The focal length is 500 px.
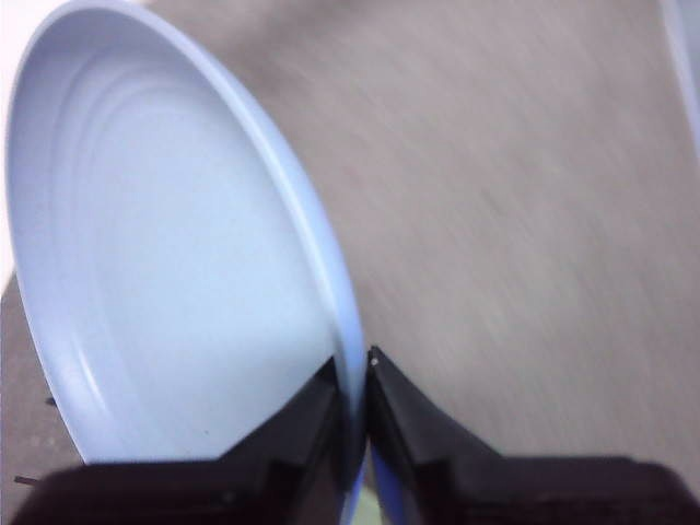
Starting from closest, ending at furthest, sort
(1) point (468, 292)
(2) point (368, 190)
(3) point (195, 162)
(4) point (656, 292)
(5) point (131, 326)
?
(3) point (195, 162) < (5) point (131, 326) < (4) point (656, 292) < (1) point (468, 292) < (2) point (368, 190)

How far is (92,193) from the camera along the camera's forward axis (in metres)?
0.194

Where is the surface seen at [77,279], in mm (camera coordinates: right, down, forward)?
(-121, 7, 215)

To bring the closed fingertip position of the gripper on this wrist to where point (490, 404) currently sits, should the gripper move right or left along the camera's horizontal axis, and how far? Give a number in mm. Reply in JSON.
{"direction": "right", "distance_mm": 80}

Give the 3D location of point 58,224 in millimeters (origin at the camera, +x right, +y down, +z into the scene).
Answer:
(-125, -16, 208)

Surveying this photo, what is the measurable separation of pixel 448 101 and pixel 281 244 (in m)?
0.321

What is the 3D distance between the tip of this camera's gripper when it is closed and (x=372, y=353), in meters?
0.009

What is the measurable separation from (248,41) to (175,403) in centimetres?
54.0

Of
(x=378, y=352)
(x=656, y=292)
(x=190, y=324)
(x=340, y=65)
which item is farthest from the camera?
(x=340, y=65)

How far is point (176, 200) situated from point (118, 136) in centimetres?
3.4

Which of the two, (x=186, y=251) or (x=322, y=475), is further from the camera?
(x=186, y=251)

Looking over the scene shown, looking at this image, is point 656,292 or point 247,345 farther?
point 656,292

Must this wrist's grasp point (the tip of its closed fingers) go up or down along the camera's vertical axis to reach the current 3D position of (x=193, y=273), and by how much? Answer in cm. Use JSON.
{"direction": "up", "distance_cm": 2.3}

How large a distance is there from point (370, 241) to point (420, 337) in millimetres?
95

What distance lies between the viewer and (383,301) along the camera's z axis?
367 mm

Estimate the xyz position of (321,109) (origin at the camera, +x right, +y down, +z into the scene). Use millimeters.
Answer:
(-37, -153, 496)

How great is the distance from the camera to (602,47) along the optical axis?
35.8 centimetres

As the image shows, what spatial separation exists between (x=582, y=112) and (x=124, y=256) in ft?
1.013

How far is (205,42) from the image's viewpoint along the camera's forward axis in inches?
26.46

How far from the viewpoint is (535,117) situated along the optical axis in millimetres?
365

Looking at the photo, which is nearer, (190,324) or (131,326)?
(190,324)

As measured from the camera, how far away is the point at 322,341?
0.438ft

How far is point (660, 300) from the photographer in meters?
0.279

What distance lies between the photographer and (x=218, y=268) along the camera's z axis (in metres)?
0.160

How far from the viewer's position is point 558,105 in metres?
0.359

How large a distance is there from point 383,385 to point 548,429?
0.213 metres

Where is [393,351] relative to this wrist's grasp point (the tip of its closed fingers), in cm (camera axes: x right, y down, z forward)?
(2.4, 3.5, 21.3)
